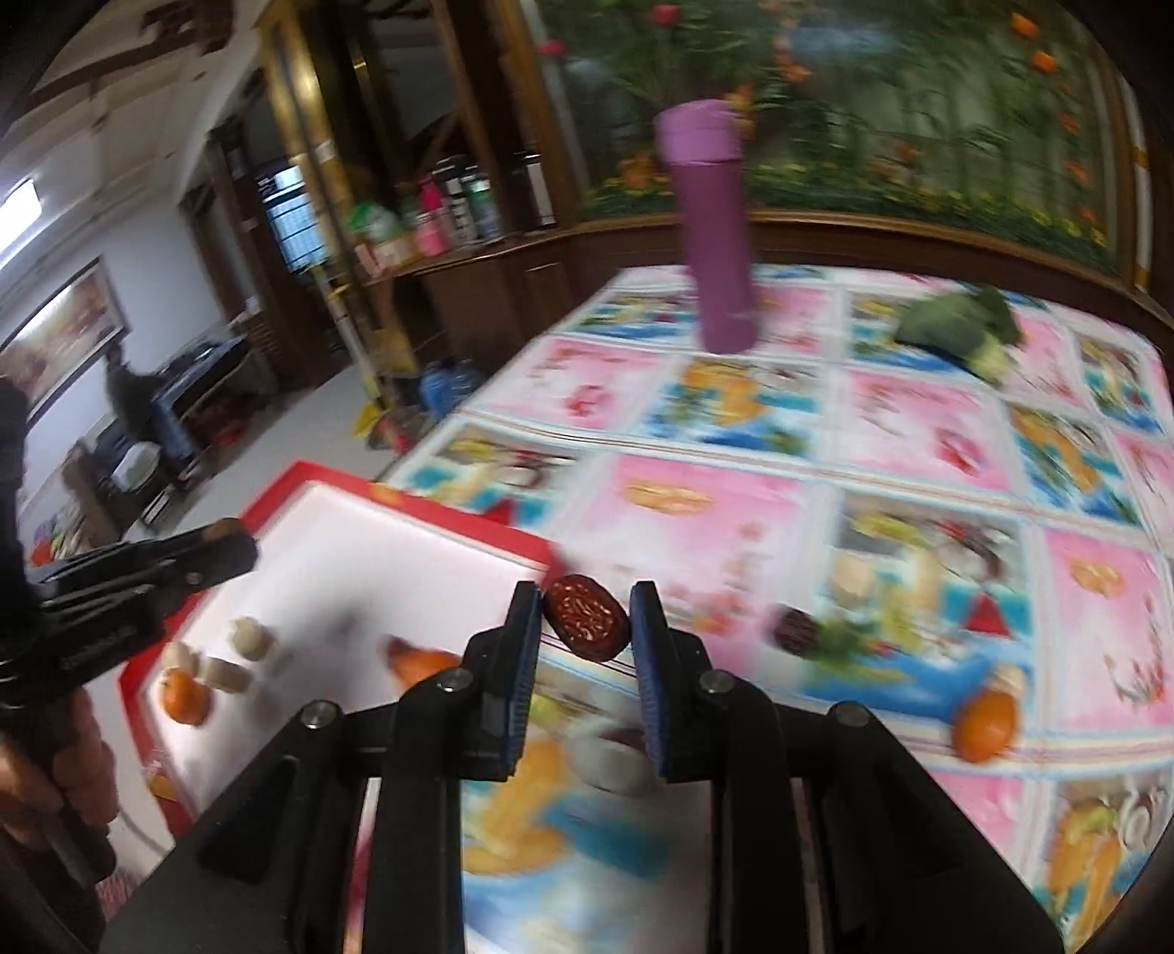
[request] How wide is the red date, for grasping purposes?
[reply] 0.7 inches
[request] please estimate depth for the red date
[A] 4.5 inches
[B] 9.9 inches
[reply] [A]
